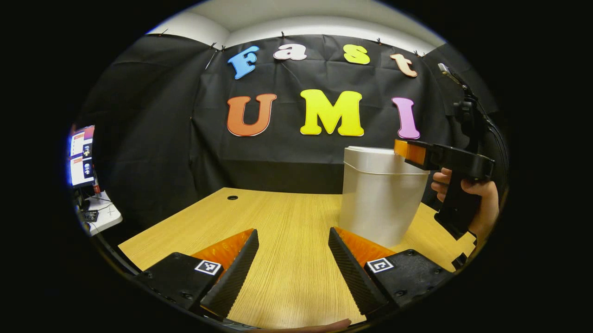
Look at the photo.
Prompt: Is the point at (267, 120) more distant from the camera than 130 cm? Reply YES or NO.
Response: NO

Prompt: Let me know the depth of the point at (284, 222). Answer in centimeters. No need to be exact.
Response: 42 cm

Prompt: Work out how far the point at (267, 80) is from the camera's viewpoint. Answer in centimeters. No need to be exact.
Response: 67 cm

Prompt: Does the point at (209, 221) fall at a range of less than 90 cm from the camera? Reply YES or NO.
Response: YES

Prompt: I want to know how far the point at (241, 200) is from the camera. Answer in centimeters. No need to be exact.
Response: 57 cm

